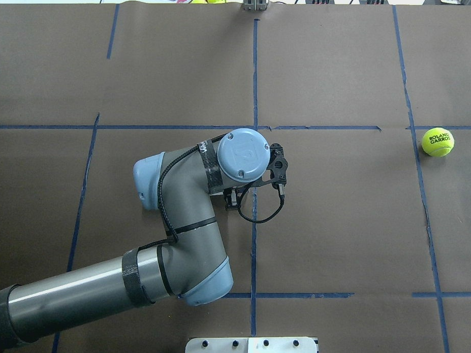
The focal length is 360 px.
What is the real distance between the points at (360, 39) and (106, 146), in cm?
73.5
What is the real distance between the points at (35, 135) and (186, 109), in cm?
37.8
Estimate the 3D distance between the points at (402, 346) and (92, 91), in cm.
94.7
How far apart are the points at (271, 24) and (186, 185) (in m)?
0.694
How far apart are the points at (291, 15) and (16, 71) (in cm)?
76.5
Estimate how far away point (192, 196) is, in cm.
49.8
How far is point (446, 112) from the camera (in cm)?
91.3
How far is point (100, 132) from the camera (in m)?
0.887
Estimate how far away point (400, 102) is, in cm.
92.9
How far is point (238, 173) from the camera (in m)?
0.495
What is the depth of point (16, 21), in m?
1.010
